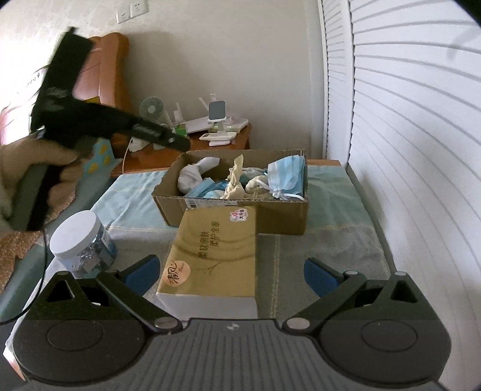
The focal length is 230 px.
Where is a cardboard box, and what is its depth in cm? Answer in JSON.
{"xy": [207, 278], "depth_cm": 20.1}
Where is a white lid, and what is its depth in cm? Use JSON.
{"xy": [79, 230], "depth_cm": 27.9}
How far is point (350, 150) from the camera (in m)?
0.45
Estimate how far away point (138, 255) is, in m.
0.32
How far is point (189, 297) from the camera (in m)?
0.19
